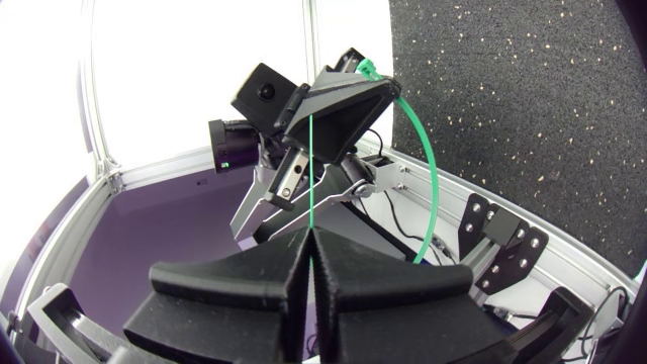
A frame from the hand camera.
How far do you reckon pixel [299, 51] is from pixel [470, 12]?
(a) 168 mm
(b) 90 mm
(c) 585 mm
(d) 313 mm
(c)
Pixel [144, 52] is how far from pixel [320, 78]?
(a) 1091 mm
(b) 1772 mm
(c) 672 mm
(c)
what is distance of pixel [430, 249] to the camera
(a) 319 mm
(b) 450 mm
(b)
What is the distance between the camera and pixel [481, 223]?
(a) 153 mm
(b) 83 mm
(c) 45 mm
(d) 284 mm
(d)
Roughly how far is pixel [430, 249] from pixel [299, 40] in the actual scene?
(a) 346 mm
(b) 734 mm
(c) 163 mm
(b)
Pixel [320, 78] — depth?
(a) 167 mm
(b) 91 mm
(a)
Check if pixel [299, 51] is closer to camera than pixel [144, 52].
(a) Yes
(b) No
(b)
